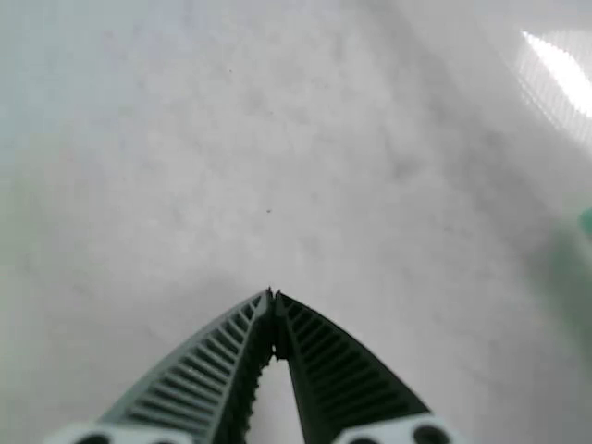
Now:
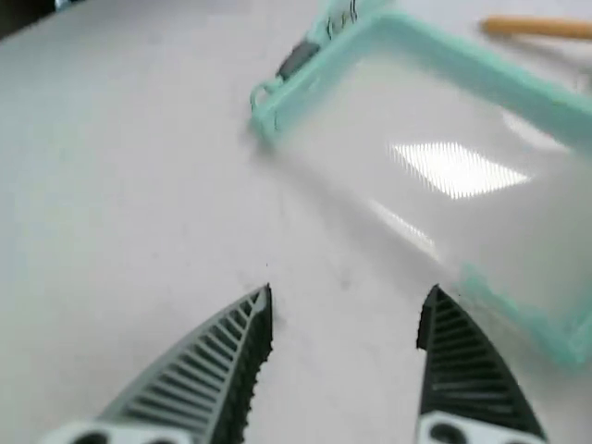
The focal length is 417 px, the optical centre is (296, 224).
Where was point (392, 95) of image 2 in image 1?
out of view
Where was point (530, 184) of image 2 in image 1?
out of view
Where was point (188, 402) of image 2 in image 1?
on the gripper
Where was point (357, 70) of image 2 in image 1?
out of view
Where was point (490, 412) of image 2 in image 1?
on the gripper
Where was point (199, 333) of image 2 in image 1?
on the gripper
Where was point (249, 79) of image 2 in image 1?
out of view
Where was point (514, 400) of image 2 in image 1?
on the gripper
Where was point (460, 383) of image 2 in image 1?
on the gripper
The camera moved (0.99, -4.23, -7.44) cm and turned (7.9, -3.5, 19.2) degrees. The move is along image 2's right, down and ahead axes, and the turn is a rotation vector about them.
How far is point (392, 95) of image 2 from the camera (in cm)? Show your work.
Same point in image 1: out of view, so can't triangulate
Depth by eye ≈ 25.5 cm
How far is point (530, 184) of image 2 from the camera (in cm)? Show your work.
Same point in image 1: out of view, so can't triangulate
Depth by eye ≈ 21.8 cm
